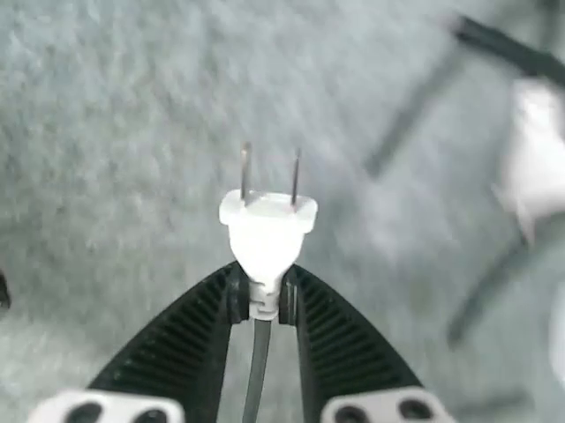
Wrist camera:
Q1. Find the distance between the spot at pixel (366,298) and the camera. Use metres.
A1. Somewhere near 0.171 metres.

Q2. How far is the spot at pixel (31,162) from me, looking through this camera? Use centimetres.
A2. Approximately 14.9 centimetres.

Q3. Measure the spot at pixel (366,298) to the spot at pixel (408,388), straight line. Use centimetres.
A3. That's roughly 9.0 centimetres.

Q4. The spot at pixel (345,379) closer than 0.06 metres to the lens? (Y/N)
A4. N

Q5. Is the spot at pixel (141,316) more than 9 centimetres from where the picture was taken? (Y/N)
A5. Y

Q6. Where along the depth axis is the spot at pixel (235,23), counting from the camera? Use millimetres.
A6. It's about 122 millimetres away.

